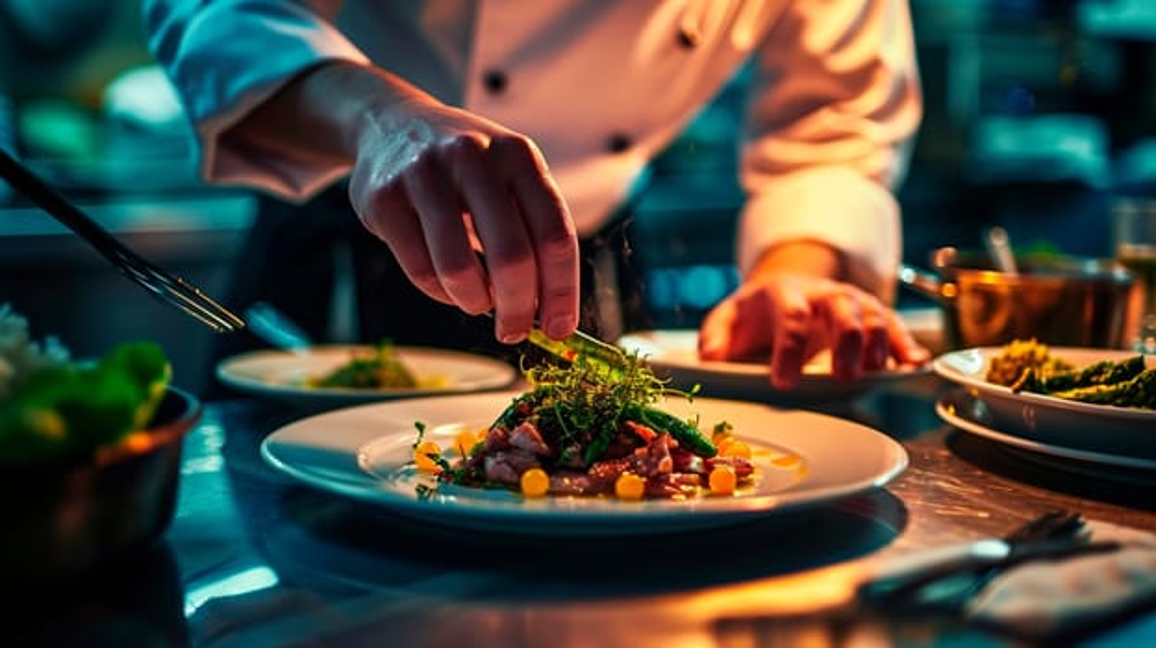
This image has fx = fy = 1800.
<question>Which is nearer in depth, the white plate @ 389,469 or the second white plate @ 332,356?</question>
<answer>white plate</answer>
<question>What's the biggest dimension of the second white plate @ 332,356 in millimeters? Leave out the unit.</question>
<answer>209</answer>
<question>Give an estimate of the distance between the copper pot @ 1027,299 and the fork on counter @ 979,565. Measure in millimeters. Leave out the unit.</question>
<answer>466</answer>
<question>What is the distance between the camera and the fork on counter @ 979,565 in millimeters? Leave out the unit.</question>
<answer>782</answer>
<question>Checking: how far is the copper pot @ 1027,299 from my camera right now in millimeters? Leave out the unit.</question>
<answer>1213</answer>
